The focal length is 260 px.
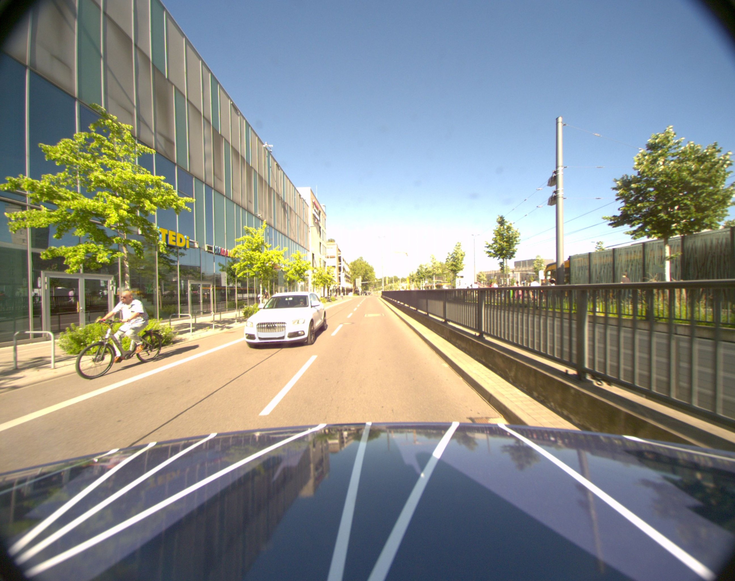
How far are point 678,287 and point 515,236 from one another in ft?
35.8

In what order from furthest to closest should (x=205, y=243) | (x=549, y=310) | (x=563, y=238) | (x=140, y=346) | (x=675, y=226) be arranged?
(x=205, y=243)
(x=563, y=238)
(x=675, y=226)
(x=140, y=346)
(x=549, y=310)

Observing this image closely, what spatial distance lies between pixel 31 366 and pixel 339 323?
1003 cm

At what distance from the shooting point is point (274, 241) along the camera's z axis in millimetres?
29818

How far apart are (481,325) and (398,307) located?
14185 millimetres

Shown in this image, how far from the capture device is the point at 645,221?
331 inches

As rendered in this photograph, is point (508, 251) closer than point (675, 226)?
No

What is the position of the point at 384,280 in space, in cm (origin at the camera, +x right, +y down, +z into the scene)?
(379, -315, 6371)

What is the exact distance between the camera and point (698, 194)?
727cm

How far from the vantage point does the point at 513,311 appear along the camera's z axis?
12.6ft

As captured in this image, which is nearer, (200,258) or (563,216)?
(563,216)

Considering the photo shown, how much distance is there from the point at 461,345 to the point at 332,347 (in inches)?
154

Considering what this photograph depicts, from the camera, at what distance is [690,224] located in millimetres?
7650

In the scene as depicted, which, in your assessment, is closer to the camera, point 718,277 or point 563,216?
point 718,277

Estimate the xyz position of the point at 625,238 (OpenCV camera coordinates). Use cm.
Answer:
(863, -185, 869)

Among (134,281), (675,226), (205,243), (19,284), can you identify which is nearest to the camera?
(675,226)

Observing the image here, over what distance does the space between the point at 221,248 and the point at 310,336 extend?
15401 mm

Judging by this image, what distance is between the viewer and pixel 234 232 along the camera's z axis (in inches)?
837

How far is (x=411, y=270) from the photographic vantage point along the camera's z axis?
189ft

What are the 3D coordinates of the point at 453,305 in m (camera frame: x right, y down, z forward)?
(2.22, 0.33, 6.81)

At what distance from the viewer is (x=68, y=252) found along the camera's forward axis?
668 cm

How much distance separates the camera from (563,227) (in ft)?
42.0

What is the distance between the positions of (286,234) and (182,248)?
20103mm
